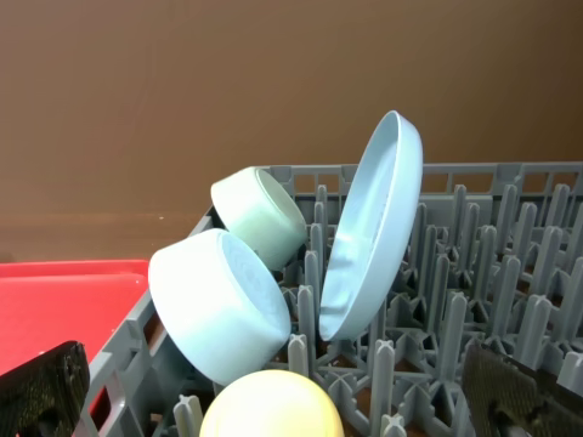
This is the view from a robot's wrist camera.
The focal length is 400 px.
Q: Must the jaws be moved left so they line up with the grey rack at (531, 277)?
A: Nope
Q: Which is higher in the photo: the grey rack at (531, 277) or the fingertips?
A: The grey rack at (531, 277)
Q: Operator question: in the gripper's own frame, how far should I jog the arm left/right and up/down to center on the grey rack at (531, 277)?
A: Right 26.4 centimeters, down 15.5 centimeters
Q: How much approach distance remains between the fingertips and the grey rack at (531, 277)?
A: ~27.4 centimeters
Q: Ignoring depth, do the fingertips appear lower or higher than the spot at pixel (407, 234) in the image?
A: Lower
